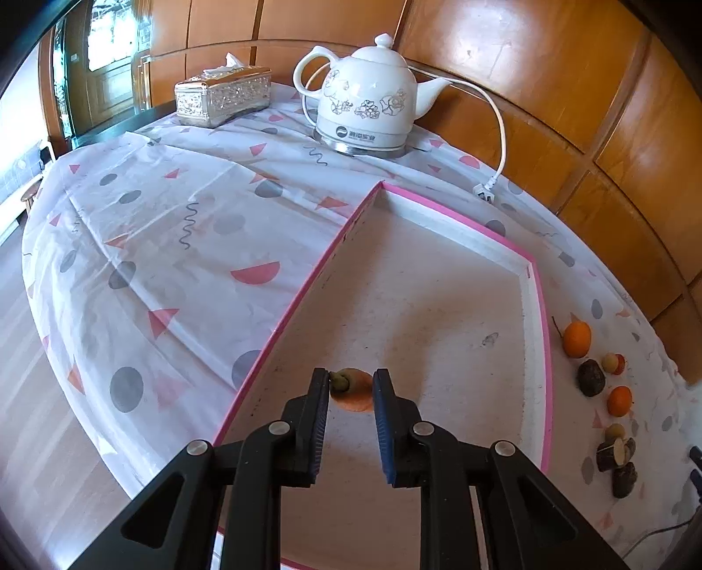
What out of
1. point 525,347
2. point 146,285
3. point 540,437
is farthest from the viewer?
point 525,347

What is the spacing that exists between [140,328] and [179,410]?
0.225ft

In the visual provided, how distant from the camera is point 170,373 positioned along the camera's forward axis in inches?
5.43

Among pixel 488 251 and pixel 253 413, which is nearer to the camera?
pixel 253 413

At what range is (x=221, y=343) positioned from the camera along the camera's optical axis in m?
0.158

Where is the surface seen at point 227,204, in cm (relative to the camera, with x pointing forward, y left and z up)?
(23.7, 12.2, 10.1)

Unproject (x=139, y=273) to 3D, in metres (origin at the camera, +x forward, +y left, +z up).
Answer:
(0.171, 0.173, 0.026)

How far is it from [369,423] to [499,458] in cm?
9.8

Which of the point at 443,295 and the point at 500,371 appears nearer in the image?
the point at 500,371

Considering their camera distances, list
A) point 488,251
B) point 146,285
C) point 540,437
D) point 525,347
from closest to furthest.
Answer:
point 540,437 < point 146,285 < point 525,347 < point 488,251

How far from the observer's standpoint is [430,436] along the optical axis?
7.0cm

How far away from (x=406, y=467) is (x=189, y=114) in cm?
57.3

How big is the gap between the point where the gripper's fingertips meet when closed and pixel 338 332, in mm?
49

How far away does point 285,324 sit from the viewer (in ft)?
0.467

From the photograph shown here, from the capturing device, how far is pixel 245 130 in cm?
34.3

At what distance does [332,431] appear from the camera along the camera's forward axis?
0.140 m

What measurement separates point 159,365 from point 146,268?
9.2cm

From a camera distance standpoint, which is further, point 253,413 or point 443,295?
point 443,295

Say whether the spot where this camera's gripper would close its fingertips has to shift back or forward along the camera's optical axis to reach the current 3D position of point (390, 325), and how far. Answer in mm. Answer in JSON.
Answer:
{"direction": "forward", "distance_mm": 57}

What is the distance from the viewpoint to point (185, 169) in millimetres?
265

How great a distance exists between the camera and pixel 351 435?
141 millimetres

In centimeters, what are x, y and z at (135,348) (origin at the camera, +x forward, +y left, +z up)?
(13.9, 14.5, -2.9)

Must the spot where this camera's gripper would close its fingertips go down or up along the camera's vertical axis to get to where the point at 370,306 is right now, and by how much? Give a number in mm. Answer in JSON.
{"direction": "up", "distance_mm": 34}

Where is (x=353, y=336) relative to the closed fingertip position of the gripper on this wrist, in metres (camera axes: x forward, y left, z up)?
(0.046, -0.003, 0.014)

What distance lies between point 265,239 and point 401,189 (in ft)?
0.463

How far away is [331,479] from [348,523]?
0.029 meters

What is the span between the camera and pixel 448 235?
26.0 centimetres
